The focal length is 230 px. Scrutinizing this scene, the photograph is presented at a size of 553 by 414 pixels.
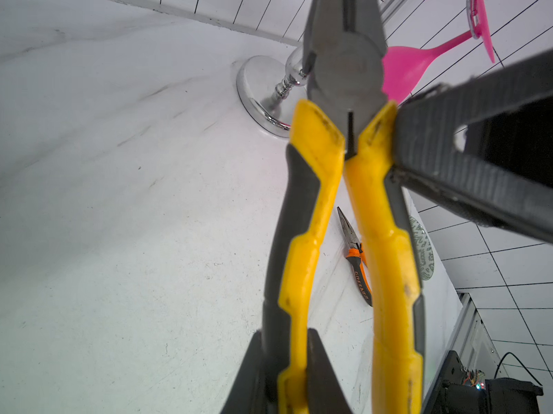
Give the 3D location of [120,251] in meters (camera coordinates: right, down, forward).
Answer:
(-0.152, 0.041, 0.230)

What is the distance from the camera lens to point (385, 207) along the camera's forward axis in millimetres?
64

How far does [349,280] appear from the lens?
0.390 meters

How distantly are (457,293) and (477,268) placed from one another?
96 millimetres

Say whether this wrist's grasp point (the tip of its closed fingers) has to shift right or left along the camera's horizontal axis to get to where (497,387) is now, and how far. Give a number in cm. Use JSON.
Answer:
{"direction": "right", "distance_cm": 34.3}

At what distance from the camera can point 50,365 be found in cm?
18.3

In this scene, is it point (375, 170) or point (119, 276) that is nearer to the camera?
point (375, 170)

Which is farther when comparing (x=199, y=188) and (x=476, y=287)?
(x=476, y=287)

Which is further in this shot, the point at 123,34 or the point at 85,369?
the point at 123,34

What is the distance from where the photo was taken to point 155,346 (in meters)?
0.221

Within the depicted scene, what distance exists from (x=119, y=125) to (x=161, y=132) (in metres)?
0.042

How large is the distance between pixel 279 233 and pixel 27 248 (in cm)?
24.6

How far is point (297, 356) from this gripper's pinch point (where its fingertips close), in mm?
33

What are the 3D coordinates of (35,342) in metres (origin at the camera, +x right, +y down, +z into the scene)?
(-0.185, 0.097, 0.183)

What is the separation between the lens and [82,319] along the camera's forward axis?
200 millimetres

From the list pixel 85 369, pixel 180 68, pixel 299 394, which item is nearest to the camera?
pixel 299 394

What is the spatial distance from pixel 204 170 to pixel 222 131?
0.072 meters

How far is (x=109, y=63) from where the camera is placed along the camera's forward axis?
11.15 inches

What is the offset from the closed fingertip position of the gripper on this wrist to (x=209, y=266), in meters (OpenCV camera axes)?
(-0.080, 0.014, 0.177)

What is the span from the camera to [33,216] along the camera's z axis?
0.672ft

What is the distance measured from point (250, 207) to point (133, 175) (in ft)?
0.471

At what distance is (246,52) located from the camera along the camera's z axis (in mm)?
431

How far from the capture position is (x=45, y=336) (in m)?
0.186

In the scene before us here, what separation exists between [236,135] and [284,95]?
121 mm

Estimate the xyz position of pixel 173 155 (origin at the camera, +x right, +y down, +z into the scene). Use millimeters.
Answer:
(-126, -60, 290)

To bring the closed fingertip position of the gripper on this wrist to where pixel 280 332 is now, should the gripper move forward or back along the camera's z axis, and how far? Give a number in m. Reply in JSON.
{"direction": "back", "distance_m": 0.031}

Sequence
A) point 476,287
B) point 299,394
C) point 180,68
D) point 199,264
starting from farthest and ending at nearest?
point 476,287 > point 180,68 > point 199,264 > point 299,394
